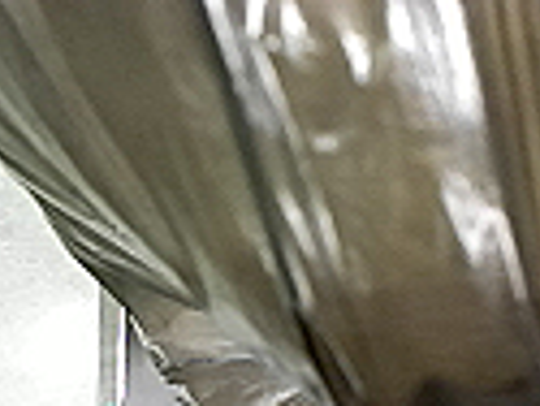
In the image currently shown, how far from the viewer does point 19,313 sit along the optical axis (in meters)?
0.640

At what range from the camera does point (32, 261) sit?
63.1 centimetres

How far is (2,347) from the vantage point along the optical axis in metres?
0.640

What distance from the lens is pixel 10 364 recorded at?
647mm

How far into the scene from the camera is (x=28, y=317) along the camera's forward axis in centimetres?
64.3
